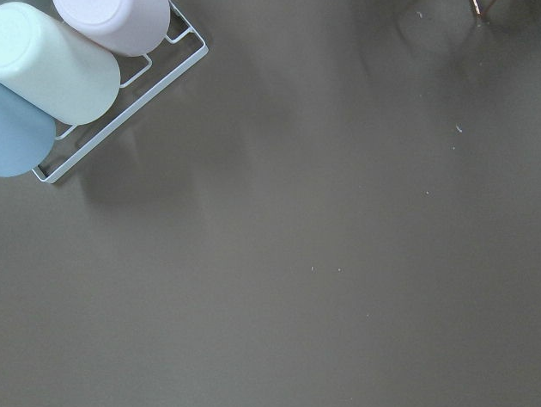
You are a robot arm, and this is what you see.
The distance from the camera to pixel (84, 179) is 17 inches.
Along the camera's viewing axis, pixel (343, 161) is 16 inches out.
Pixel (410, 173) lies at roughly 16 inches from the camera.
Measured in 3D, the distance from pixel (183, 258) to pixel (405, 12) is 14 inches.
